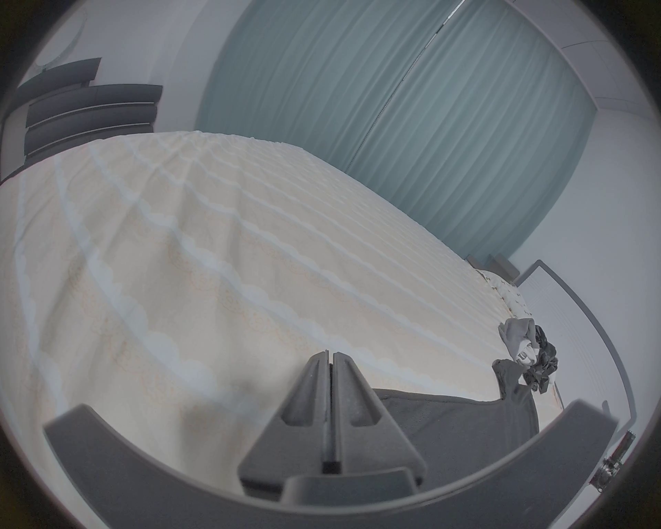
The estimated depth of the surface at x=418, y=187 from the camera is 122.2 centimeters.
The camera depth at the surface at x=347, y=275 is 23.3 centimeters.
As for the surface at x=199, y=351 and the surface at x=260, y=265, the farther away is the surface at x=260, y=265.
